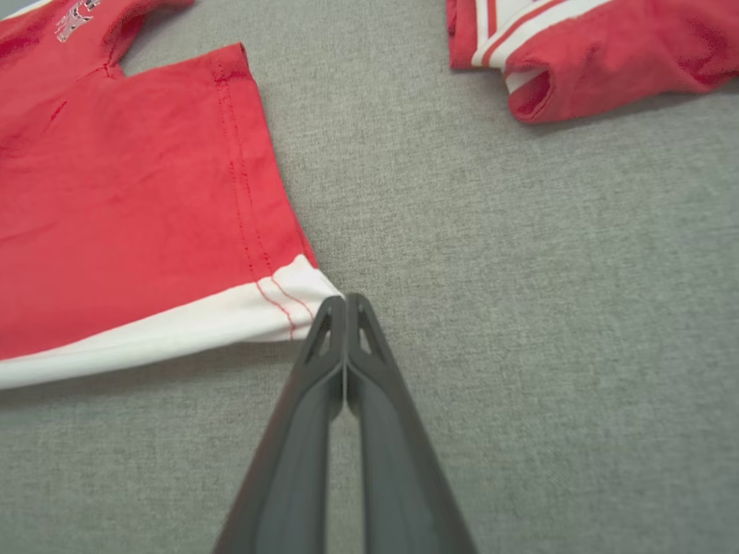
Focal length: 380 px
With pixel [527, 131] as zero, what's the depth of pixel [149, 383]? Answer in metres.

-0.023

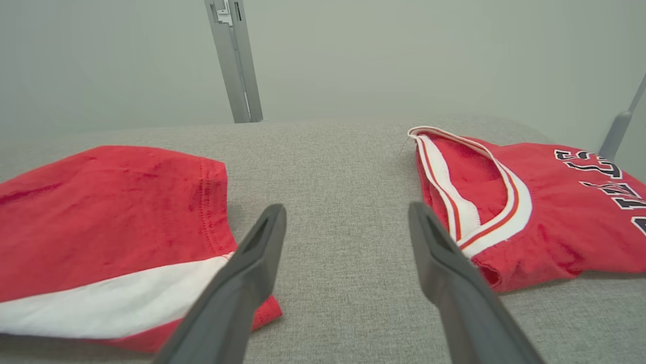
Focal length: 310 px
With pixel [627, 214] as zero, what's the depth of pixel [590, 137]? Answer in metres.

0.560

